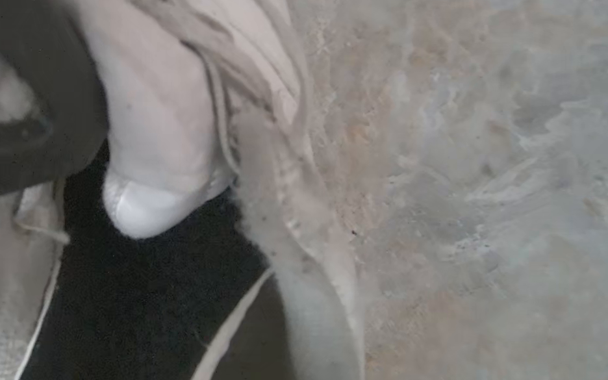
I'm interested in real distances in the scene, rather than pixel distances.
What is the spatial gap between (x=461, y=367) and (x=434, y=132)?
0.301 feet

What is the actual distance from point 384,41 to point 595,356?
0.145 metres

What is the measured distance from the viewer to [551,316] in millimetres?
217

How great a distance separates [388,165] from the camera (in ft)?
0.707

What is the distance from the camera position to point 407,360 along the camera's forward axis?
0.204m

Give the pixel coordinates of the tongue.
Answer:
(156,103)

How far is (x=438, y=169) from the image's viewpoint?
21.9cm

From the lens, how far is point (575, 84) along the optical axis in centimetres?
23.6

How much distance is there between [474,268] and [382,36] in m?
0.103

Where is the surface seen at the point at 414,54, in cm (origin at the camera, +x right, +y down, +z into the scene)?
(4.6, -5.7, 22.6)

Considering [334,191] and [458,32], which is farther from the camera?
[458,32]

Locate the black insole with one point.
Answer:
[134,320]

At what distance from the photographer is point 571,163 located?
0.753ft

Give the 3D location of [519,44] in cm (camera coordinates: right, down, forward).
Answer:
(8.8, -6.0, 23.5)

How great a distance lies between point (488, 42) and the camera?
0.764ft

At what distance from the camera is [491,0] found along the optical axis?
0.236 metres

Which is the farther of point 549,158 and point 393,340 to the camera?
point 549,158

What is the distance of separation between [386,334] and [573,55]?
0.140m

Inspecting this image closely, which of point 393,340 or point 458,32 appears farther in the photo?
point 458,32
